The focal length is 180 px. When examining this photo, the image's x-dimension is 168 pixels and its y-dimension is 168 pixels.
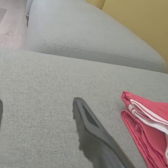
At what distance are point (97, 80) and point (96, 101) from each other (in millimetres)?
80

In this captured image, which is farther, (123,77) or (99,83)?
(123,77)

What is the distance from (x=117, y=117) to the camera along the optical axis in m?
0.308

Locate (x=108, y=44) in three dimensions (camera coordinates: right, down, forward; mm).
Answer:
(90, -157, 763)

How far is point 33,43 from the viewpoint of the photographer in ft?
2.371

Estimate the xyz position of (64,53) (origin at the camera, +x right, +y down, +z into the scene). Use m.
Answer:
(-0.071, -0.115, 0.681)

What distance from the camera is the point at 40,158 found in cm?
20.2

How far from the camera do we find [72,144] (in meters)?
0.233

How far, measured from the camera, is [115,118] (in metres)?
0.303

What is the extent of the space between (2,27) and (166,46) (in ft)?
4.351

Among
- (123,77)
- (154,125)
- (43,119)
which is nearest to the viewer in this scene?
(43,119)

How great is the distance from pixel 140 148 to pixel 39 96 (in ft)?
0.532

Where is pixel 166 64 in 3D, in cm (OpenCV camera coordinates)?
(34.0, -8.3, 87.5)

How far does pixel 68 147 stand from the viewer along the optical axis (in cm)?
22.8

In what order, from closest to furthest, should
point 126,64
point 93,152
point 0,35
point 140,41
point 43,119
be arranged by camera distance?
1. point 93,152
2. point 43,119
3. point 126,64
4. point 140,41
5. point 0,35

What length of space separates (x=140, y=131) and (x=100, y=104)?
7.2cm

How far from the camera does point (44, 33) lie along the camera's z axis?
714 millimetres

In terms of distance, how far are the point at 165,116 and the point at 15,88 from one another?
0.229 metres

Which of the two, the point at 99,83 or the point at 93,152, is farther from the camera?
the point at 99,83

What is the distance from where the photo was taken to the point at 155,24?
1.045 meters

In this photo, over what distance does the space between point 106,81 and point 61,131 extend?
192mm

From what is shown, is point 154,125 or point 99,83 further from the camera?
point 99,83

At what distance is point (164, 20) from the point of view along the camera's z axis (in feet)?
3.268
